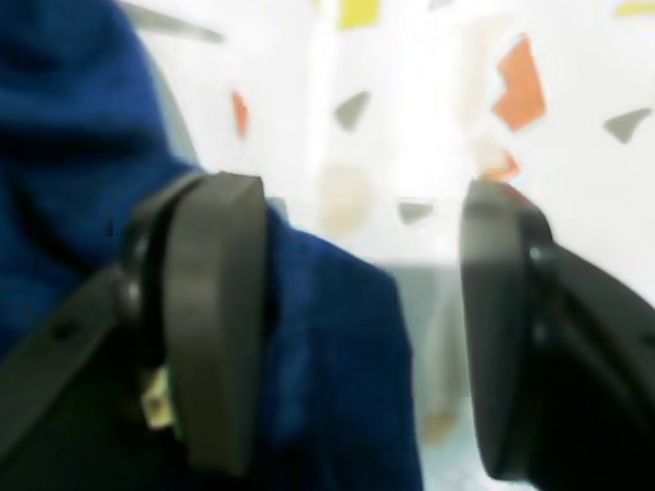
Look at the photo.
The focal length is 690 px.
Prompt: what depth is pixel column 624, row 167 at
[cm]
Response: 12.1 cm

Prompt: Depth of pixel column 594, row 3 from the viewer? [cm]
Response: 11.9 cm

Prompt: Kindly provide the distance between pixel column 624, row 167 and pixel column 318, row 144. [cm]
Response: 5.4 cm

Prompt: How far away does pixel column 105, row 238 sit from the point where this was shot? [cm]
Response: 11.1 cm

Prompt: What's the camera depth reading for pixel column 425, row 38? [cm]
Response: 12.2 cm

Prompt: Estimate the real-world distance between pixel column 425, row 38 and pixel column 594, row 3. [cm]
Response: 3.0 cm

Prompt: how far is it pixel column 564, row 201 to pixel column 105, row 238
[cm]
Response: 7.9 cm

